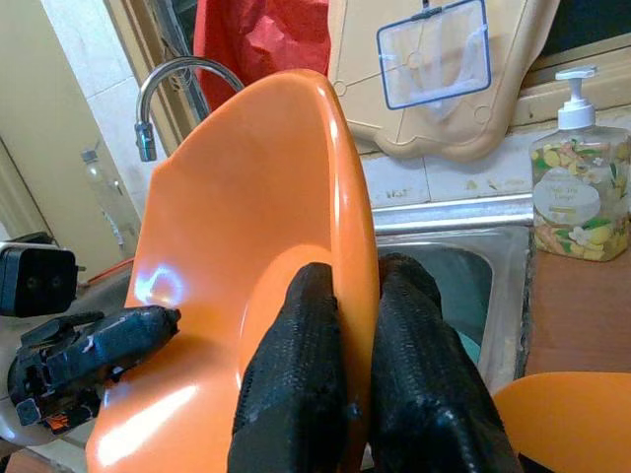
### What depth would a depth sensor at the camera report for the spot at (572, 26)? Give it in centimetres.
47.0

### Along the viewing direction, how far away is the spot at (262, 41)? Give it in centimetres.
67.5

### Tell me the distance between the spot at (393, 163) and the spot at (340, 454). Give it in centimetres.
57.1

